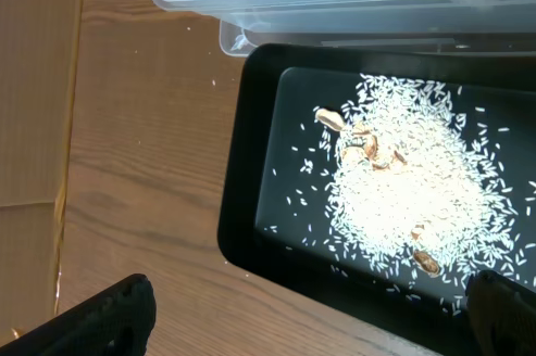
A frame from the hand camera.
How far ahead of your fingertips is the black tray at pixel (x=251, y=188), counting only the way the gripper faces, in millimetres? Approximately 213 millimetres.
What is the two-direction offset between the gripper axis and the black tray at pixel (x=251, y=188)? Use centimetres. Left 5.1 centimetres; down 8.9 centimetres.
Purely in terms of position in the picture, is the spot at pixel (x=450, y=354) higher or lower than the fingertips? Lower.
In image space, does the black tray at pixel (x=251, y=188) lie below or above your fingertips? Above.
